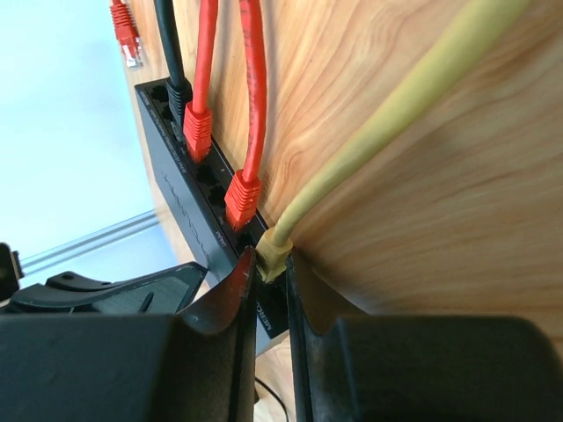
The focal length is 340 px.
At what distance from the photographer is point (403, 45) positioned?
63 millimetres

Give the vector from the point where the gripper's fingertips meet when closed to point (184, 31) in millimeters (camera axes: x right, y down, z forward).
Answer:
(-44, -106, 14)

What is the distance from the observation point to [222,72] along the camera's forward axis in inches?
5.60

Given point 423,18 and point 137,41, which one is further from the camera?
point 137,41

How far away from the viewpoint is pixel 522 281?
6.1 centimetres

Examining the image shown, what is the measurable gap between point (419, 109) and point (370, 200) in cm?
3.2

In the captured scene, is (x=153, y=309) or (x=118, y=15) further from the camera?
(x=118, y=15)

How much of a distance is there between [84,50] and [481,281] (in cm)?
40.4

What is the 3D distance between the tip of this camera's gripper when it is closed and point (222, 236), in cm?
2.8

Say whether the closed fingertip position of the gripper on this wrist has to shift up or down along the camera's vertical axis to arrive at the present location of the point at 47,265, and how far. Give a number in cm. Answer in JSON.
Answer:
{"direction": "down", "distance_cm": 9.9}

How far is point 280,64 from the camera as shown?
0.103 metres

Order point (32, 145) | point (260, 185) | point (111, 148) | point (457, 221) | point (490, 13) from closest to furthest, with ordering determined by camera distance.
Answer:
point (490, 13)
point (457, 221)
point (260, 185)
point (32, 145)
point (111, 148)

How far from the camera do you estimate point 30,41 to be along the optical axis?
1.014 feet

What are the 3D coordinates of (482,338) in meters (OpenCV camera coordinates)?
(0.020, 0.012, 0.032)

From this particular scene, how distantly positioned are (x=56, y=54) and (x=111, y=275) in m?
0.548

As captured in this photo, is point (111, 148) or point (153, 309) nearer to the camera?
point (153, 309)

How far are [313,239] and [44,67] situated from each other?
359 millimetres

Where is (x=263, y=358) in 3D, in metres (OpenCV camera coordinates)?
(-0.013, 0.136, 0.311)

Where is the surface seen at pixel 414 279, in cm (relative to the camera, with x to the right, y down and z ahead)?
(3.5, 1.8, 8.7)

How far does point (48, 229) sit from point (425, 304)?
70.3 centimetres

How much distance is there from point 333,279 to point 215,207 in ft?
0.230

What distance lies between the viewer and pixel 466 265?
71mm

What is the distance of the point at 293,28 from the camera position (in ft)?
0.296

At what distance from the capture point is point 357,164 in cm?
8.0

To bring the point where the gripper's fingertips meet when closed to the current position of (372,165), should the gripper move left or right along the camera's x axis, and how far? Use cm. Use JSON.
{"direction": "right", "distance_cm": 2.4}

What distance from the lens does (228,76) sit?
5.47 inches

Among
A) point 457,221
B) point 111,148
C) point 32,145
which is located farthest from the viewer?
point 111,148
